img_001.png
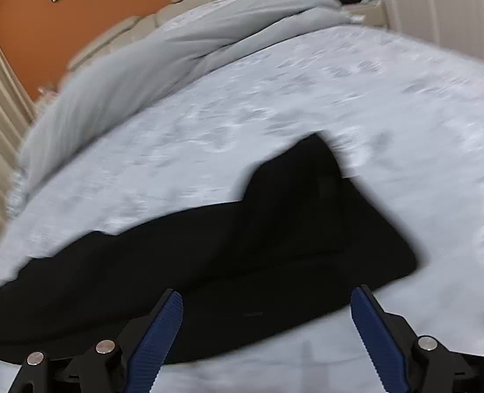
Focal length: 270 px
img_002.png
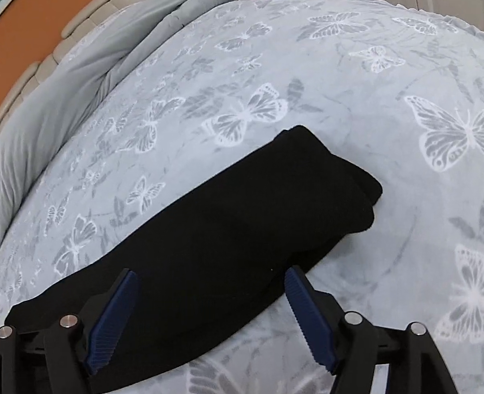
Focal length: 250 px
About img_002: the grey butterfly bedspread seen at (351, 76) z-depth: 255 millimetres
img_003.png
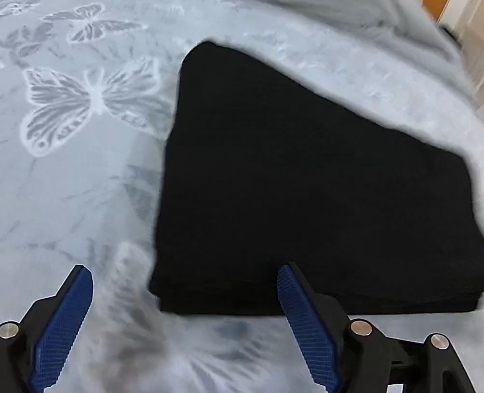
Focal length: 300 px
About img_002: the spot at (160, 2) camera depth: 846 millimetres
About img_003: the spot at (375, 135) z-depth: 231 millimetres
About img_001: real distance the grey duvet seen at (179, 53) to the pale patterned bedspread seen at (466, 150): 927 millimetres
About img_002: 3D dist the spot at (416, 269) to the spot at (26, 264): 752 millimetres
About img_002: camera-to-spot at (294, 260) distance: 183 millimetres
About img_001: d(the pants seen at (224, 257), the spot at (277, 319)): 85 millimetres
